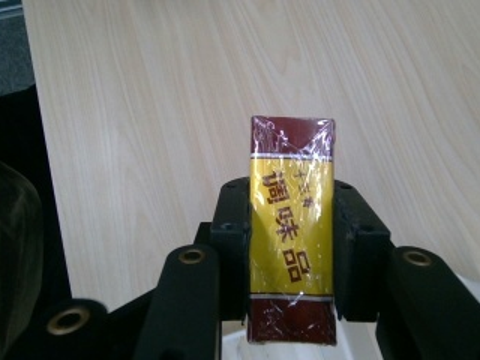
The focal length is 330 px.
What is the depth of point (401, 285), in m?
0.062
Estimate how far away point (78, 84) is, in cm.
32.0
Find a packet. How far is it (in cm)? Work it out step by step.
Pixel: (291, 179)
Edges: (291, 340), (295, 118)
Span in pixels = √((295 - 291)² + (340 - 118)²) = 222 px
Actual span ≈ 6.0 cm
Distance from the camera = focal length · actual span / span in pixels = 330 · 6.0 / 222 = 8.9 cm
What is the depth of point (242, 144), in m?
0.308
